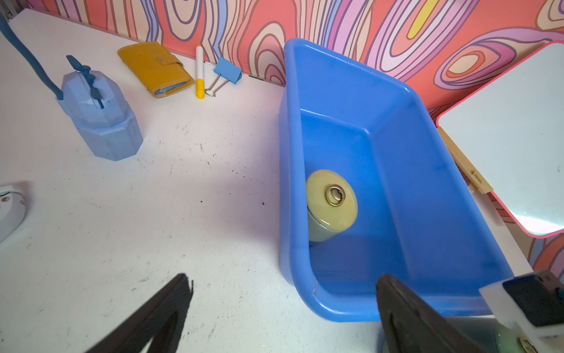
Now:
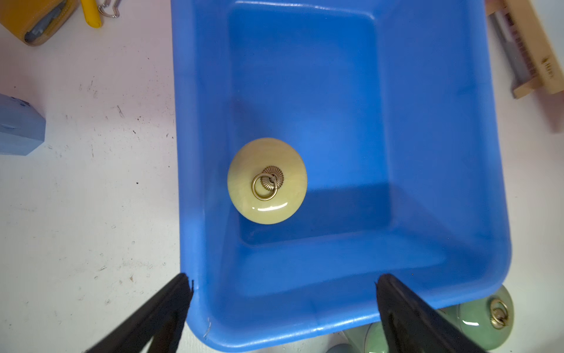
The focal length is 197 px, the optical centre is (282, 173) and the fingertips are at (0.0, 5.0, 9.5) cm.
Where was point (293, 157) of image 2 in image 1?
[348, 185]
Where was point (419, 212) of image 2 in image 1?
[426, 256]
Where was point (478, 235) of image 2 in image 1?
[483, 264]
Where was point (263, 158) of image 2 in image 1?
[330, 179]
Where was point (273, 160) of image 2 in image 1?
[337, 182]
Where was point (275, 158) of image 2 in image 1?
[338, 181]
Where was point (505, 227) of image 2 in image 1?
[499, 253]
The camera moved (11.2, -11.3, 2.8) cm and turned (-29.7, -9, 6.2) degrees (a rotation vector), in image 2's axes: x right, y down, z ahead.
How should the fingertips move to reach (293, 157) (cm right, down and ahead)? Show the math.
Same point in image 1: (348, 185)
Lens distortion: small
Corrected for the turn = (348, 185) rotated by (29.7, 9, -6.2) degrees = (391, 61)
Shift in x = 391 - 293 = 98 px
Pixels from centre = 391 - 282 = 109 px
Depth = (focal length × move right - pixels from centre × move ahead) / shift = (197 × 11.2 - 109 × 2.8) / 98 = (2206.4 - 305.2) / 98 = 1901.2 / 98 = 19.4 cm
Right of the camera = (x - centre x) × depth / focal length = (293 - 282) × 19.4 / 197 = 1.1 cm
Down from the camera = (y - centre y) × depth / focal length = (157 - 173) × 19.4 / 197 = -1.6 cm
From the fingertips = (right, down, depth) - fingertips = (1.1, -1.6, 19.4) - (0.0, 5.0, 9.5) = (1.1, -6.6, 9.9) cm
Is that point where the fingertips would close? no
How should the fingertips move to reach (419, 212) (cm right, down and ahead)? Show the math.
Same point in image 1: (426, 256)
Lens distortion: small
Corrected for the turn = (426, 256) rotated by (29.7, 9, -6.2) degrees = (472, 134)
Shift in y = 134 - 212 = -78 px
Pixels from centre = 134 - 173 = -39 px
Depth = (focal length × move down - pixels from centre × move ahead) / shift = (197 × (-11.3) - (-39) × 2.8) / (-78) = (-2226.1 - (-109.2)) / (-78) = -2116.9 / (-78) = 27.1 cm
Right of the camera ≈ 18.8 cm
Down from the camera ≈ 5.0 cm
From the fingertips = (right, down, depth) - fingertips = (18.8, 5.0, 27.1) - (0.0, 5.0, 9.5) = (18.8, 0.0, 17.6) cm
Is that point where the fingertips would close? no
